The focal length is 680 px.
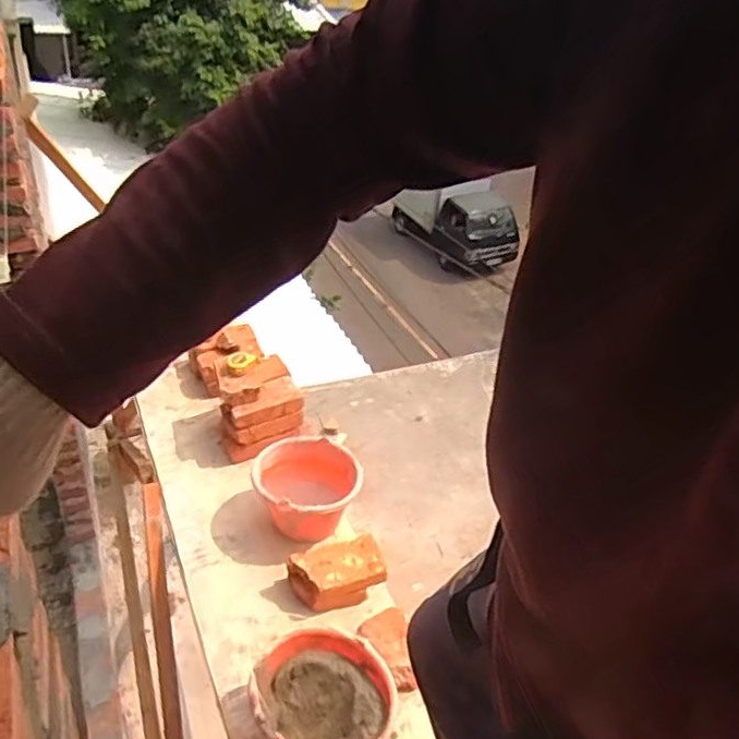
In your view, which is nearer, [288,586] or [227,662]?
[227,662]

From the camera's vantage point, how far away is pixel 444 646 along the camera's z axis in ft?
2.38

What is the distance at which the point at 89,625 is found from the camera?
8.084 feet

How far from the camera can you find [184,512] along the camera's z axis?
164.0cm

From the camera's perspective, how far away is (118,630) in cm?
256.4

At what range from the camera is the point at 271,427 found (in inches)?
69.71

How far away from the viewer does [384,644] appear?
1.33 m

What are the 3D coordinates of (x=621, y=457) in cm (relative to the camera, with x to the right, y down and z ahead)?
(9.2, 3.2, 24.9)

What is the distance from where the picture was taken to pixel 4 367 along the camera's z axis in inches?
11.87

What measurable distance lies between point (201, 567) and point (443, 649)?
2.976 feet

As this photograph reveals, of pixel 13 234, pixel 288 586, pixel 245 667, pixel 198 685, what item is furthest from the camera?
pixel 198 685

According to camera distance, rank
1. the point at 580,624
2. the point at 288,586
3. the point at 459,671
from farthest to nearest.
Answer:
1. the point at 288,586
2. the point at 459,671
3. the point at 580,624

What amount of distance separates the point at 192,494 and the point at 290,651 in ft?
1.98

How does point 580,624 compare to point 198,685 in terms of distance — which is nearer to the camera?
point 580,624

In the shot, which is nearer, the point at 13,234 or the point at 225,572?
the point at 225,572

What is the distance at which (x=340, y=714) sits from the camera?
1193 millimetres

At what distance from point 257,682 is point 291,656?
0.237 feet

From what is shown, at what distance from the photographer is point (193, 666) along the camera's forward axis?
8.250 feet

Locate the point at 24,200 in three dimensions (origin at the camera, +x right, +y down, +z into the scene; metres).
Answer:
(-1.003, -0.493, 1.939)

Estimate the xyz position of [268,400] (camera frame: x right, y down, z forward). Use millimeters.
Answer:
(-261, 80, 1744)

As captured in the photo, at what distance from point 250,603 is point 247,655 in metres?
0.12

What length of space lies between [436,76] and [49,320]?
0.22m

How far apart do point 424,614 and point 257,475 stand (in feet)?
2.78
